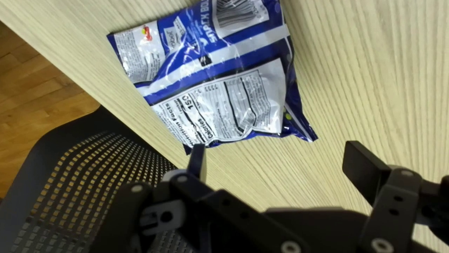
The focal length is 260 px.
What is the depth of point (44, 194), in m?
0.453
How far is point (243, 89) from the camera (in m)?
0.170
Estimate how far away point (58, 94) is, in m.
1.298
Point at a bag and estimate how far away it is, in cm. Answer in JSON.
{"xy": [206, 58], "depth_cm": 17.6}
